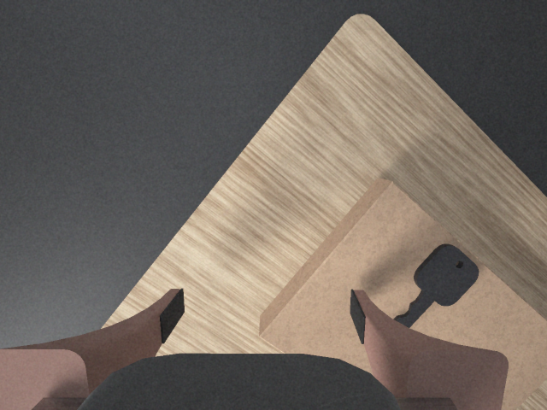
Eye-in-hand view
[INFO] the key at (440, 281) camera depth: 13.8 cm
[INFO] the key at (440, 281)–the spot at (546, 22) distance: 14.7 cm
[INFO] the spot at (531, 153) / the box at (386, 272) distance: 11.0 cm
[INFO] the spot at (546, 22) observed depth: 13.9 cm
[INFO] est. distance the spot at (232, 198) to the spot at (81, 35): 10.2 cm
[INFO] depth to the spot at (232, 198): 15.3 cm
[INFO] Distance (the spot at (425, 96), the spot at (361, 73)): 3.7 cm
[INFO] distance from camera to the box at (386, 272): 14.0 cm
